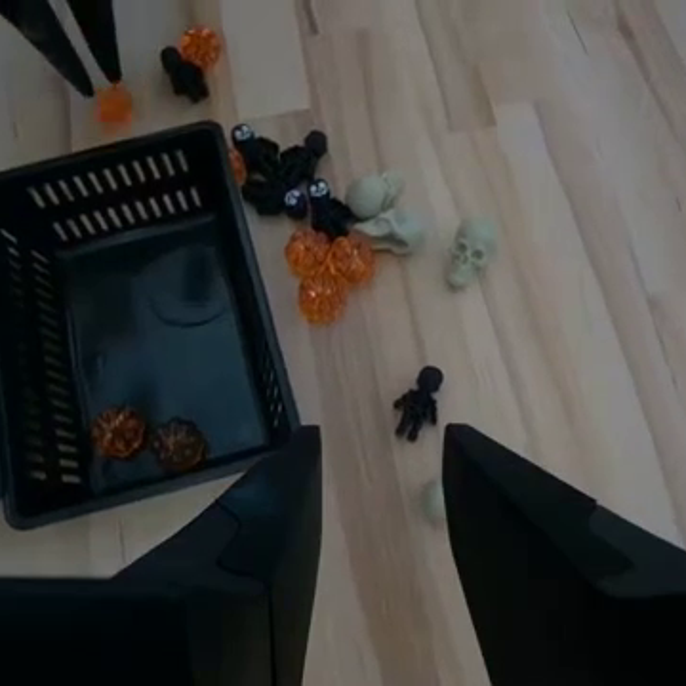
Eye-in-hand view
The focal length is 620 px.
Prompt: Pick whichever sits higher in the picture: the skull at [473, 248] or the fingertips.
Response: the skull at [473, 248]

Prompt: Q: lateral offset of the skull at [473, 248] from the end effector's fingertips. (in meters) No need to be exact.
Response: 0.06 meters right

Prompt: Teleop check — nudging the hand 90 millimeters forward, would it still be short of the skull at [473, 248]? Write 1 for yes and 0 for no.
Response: 1

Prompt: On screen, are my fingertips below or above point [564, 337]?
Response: below

